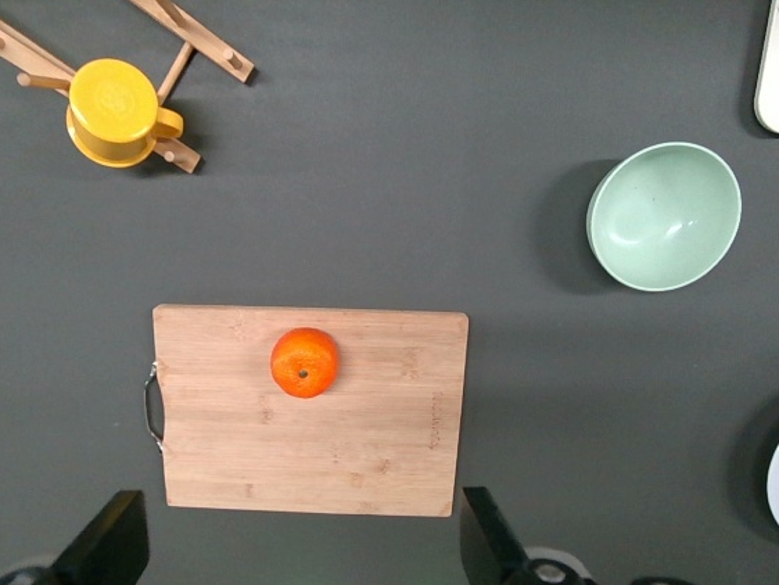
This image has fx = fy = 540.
Need to know: does aligning with the orange require a leftward move of the jaws? Reply YES or NO. -> YES
Need to know: does aligning with the cutting board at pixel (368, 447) require a leftward move of the jaws? Reply YES or NO. -> NO
How far must the jaws travel forward to reach the level of the cutting board? -> 42 cm
What forward advance puts the fingertips level with the orange? -> 35 cm
